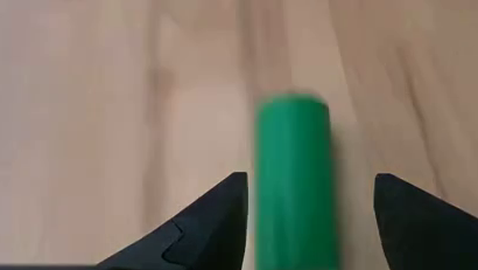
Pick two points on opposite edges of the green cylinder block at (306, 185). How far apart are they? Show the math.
Real size: about 2.9 cm
Opposite edges: (255, 185), (336, 185)
Size in the image = 336 - 255 = 81 px
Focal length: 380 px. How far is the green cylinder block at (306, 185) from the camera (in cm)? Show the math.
Distance from the camera = focal length * real size / size in the image = 380 * 2.9 / 81 = 13.6 cm
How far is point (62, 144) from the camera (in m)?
0.182
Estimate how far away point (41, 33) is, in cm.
21.6
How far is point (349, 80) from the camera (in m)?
0.177
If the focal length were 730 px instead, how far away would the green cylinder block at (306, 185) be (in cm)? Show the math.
Distance from the camera = focal length * real size / size in the image = 730 * 2.9 / 81 = 26.1 cm
